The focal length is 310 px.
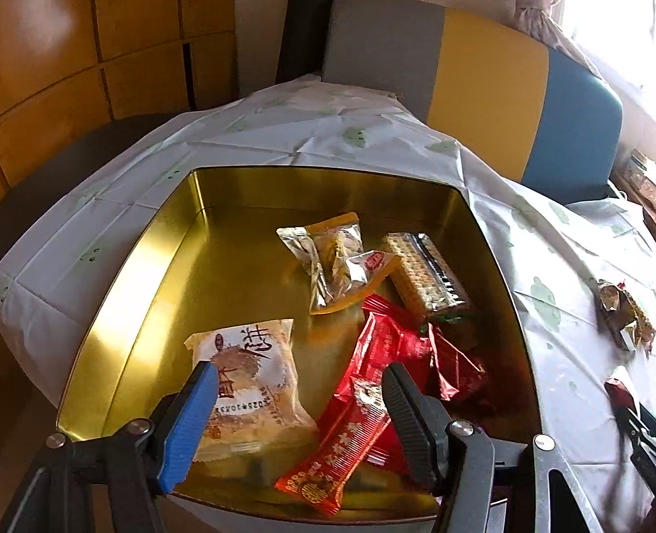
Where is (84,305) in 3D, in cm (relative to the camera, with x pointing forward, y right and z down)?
(20.9, -21.9, 3.2)

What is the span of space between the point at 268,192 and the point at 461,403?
257 mm

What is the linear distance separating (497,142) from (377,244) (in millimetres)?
847

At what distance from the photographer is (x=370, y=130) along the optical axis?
0.471m

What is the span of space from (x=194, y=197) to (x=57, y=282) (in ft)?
0.582

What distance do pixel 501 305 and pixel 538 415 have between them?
0.087 m

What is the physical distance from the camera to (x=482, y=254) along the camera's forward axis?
9.12 inches

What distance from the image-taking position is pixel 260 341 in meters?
0.176

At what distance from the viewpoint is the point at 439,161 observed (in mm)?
429

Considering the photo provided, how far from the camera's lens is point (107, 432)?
139 millimetres

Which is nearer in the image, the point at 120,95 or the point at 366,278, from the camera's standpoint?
the point at 366,278

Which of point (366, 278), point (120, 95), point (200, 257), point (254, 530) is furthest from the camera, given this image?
point (120, 95)

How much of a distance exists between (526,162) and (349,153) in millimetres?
784

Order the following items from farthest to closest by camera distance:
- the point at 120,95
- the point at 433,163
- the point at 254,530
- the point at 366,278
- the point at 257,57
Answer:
the point at 257,57, the point at 120,95, the point at 433,163, the point at 366,278, the point at 254,530

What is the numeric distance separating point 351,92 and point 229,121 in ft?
1.260

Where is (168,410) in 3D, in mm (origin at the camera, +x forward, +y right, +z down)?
(74, -47, 43)

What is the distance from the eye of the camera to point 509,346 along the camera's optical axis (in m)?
0.178

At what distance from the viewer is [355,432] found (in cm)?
13.9

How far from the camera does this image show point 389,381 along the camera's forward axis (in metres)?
0.104

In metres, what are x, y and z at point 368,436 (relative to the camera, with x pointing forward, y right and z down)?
(0.138, 0.022, 0.087)

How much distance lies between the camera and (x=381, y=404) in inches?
5.86

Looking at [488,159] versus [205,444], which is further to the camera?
[488,159]

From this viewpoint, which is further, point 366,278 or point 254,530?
point 366,278
